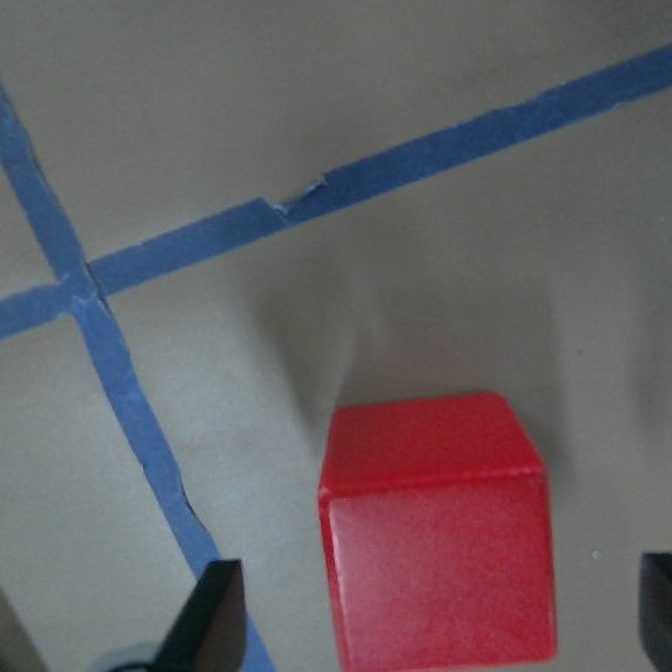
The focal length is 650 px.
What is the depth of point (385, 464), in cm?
14.4
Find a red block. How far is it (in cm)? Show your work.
Position in the image: (434, 489)
Opposite edges: (324, 544), (550, 523)
Apparent size = √((550 − 324)² + (544 − 523)²) = 227 px
Real size ≈ 4.7 cm
Distance from the camera = focal length × real size / apparent size = 650 × 4.7 / 227 = 13.5 cm
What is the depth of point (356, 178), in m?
0.17
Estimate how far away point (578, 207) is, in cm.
17.0
